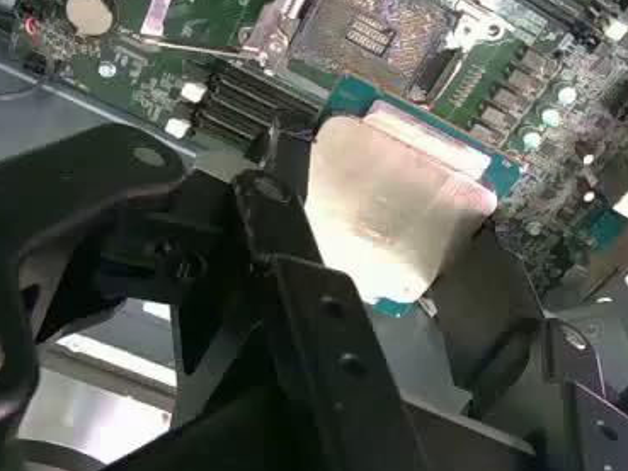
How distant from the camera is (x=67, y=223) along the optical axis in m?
0.083

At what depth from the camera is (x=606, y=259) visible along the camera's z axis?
0.340 meters

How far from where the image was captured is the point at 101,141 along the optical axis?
101 millimetres

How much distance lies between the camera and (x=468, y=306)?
139mm

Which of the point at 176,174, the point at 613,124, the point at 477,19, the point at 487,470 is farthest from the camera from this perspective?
the point at 613,124

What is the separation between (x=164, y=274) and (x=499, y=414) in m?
0.059

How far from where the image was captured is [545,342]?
0.370ft

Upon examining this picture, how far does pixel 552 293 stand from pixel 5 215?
0.326 meters

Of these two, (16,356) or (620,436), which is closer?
(16,356)

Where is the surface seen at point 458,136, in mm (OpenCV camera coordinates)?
(30, -20, 138)

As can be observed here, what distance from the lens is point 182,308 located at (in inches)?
4.24

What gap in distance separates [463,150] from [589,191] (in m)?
0.223

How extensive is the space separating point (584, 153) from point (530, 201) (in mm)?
39

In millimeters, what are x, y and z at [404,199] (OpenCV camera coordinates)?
(19, -7, 139)

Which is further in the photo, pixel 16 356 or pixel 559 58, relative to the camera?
pixel 559 58

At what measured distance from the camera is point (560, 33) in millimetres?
293

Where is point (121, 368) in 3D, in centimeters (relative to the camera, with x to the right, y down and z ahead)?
(-6.1, 4.2, 21.8)

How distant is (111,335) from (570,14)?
227 millimetres

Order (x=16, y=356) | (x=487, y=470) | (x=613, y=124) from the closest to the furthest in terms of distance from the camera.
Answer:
(x=16, y=356), (x=487, y=470), (x=613, y=124)

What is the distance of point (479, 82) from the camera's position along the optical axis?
12.15 inches

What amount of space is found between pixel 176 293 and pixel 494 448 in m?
0.052

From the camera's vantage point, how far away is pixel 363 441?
0.220 feet

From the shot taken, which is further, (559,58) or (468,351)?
(559,58)
